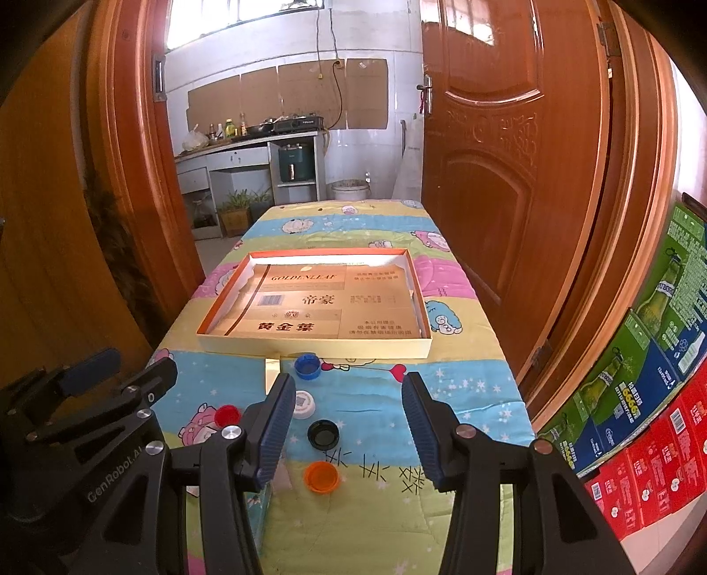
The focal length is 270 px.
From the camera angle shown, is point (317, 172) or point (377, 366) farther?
point (317, 172)

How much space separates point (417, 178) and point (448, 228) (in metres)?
0.727

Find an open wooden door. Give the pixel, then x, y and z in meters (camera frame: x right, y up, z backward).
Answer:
[507, 176], at (0.444, 0.373, -0.605)

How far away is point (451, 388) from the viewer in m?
0.287

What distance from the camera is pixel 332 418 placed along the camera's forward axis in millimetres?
265

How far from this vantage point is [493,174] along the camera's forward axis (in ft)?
2.182

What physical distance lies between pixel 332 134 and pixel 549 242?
6.614 feet

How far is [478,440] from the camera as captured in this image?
7.0cm

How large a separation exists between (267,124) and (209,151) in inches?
18.73

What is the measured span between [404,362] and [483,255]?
680 mm

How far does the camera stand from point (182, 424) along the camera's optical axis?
24.8 cm

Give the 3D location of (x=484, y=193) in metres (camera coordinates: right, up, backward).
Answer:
(0.427, 0.371, -0.737)

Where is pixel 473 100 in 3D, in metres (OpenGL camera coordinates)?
(0.396, 0.672, -0.615)

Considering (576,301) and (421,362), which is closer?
(421,362)

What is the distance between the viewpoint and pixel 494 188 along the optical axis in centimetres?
68.1

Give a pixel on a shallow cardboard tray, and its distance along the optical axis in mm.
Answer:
[318, 346], 315 mm

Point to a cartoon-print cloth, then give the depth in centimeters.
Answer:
(464,389), 28.3 centimeters

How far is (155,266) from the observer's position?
14.36 inches

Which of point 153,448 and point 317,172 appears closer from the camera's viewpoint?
point 153,448

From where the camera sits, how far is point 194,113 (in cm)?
170.1
